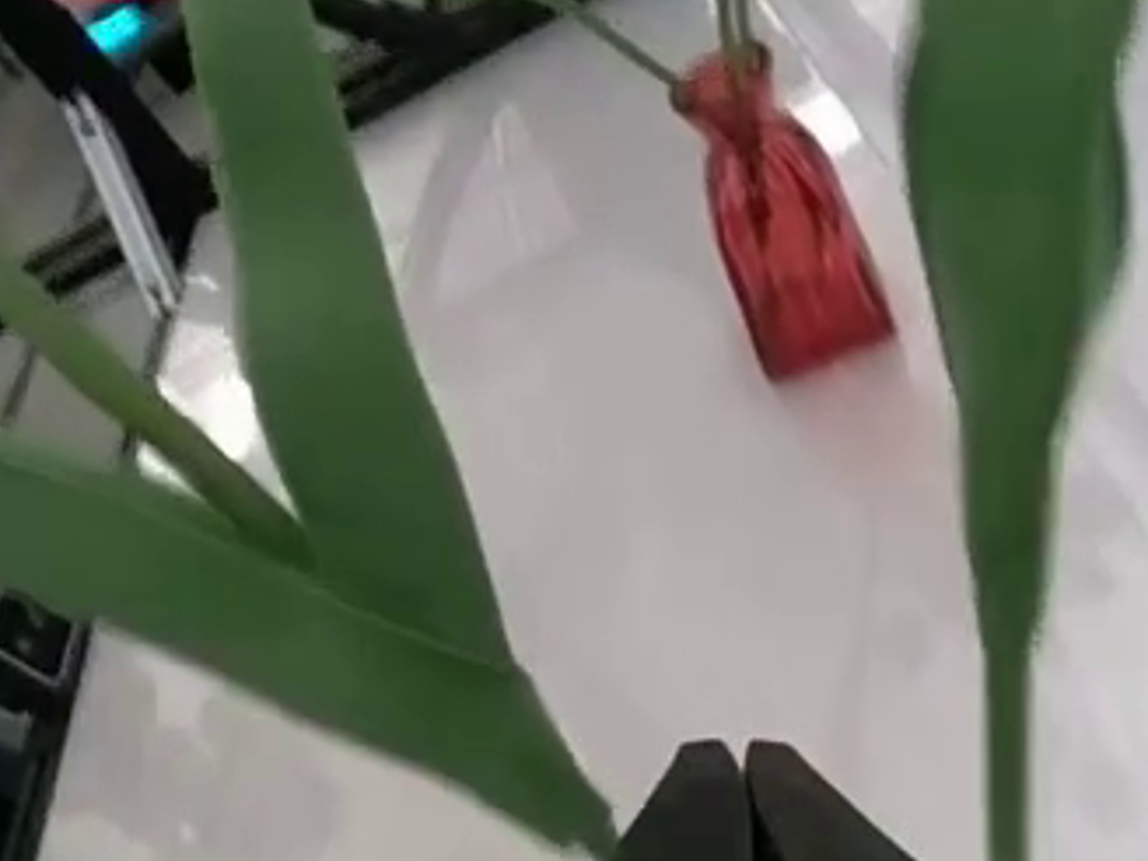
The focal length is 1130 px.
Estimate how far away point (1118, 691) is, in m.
0.309
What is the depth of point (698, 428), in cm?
44.8
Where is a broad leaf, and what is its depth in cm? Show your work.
Location: (36, 523)
Edges: (52, 608), (108, 469)
Size in pixels = √((108 - 52)² + (608 - 469)²) = 150 px
Physical size ≈ 1.3 cm
Distance = focal length · physical size / size in pixels = 1130 · 1.3 / 150 = 9.8 cm
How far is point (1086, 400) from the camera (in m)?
0.373
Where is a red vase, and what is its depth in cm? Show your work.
Location: (792, 243)
Edges: (723, 58), (832, 357)
Size in pixels = √((832 - 723)² + (357 - 58)²) = 318 px
Physical size ≈ 11.4 cm
Distance = focal length · physical size / size in pixels = 1130 · 11.4 / 318 = 40.5 cm
